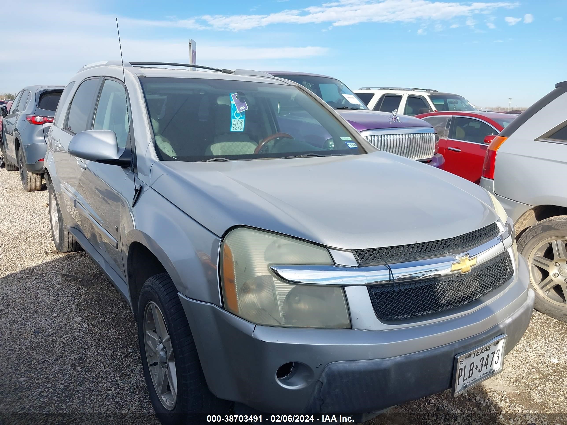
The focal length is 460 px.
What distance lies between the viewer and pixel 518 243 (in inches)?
142

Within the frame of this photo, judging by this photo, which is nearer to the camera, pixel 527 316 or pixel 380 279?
pixel 380 279

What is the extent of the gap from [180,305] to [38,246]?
3.90 m

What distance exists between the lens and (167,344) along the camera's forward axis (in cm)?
217

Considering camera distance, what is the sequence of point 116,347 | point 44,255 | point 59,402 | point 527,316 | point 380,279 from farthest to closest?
point 44,255, point 116,347, point 59,402, point 527,316, point 380,279

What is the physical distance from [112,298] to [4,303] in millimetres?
849

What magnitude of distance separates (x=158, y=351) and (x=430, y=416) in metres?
1.44

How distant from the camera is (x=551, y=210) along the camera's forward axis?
353cm

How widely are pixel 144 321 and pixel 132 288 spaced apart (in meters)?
0.29

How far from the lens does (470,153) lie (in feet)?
22.0

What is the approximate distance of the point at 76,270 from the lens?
4.41m

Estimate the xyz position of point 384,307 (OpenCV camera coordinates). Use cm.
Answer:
(38, 35, 172)

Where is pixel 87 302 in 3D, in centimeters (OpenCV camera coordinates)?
(-159, 73, 375)

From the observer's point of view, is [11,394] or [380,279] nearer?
[380,279]

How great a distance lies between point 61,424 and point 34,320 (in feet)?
4.48

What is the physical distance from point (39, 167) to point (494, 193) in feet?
22.8

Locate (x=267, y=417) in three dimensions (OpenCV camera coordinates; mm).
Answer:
(-62, 795, 1784)

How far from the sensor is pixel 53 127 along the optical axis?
175 inches

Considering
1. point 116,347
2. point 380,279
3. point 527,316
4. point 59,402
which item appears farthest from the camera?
point 116,347

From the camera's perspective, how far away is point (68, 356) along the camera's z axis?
116 inches

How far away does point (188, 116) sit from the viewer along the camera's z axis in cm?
277

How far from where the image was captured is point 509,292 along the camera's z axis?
2072 millimetres

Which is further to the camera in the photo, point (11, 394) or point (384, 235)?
point (11, 394)
